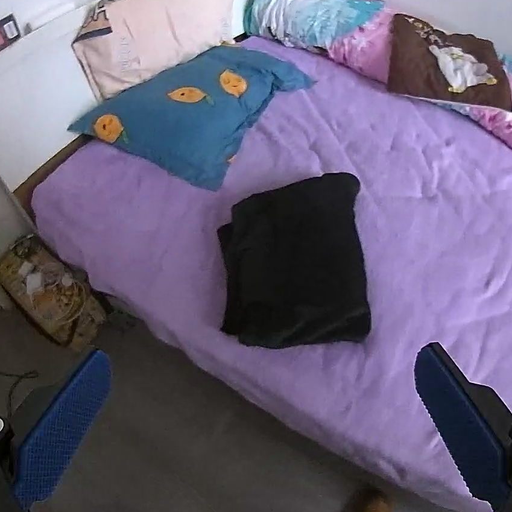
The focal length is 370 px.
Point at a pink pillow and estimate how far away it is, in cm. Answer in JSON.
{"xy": [157, 32], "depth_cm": 96.4}
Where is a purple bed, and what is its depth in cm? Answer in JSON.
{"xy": [477, 219], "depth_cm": 85.7}
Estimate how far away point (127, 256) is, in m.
0.80
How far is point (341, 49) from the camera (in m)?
1.18
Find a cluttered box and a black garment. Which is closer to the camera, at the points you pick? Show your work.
Cluttered box: at (49, 292), depth: about 99.6 cm
Black garment: at (296, 262), depth: about 70.0 cm
Depths: 70.0 < 99.6
Answer: black garment
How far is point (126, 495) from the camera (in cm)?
86.8
